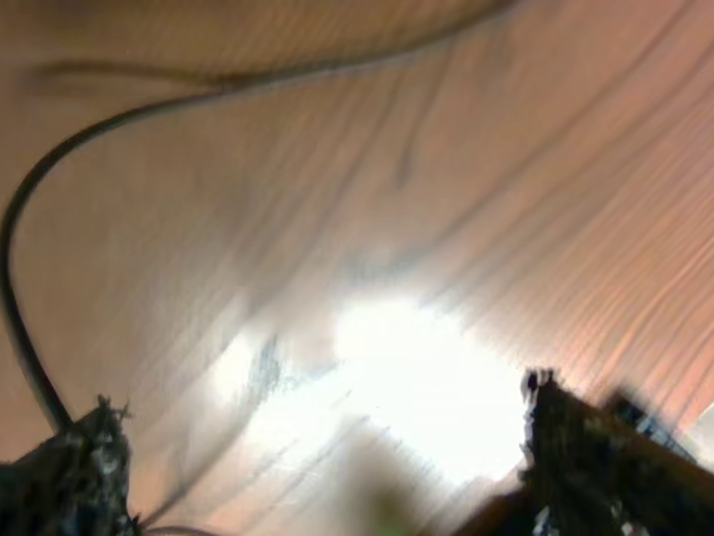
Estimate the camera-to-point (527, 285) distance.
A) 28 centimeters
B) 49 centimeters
A)
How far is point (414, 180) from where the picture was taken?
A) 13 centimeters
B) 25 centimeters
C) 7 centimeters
B)
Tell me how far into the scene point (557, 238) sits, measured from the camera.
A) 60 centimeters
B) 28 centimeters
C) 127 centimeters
B)
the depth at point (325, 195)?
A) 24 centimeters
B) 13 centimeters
A)
